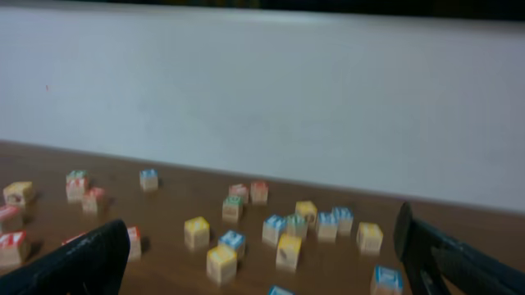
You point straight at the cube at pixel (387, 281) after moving 6.2 in right and 8.6 in down.
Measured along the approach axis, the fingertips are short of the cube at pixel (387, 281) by 6.2 in.
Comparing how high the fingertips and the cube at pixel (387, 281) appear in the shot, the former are higher.
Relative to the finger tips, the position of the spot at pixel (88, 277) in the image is lower.
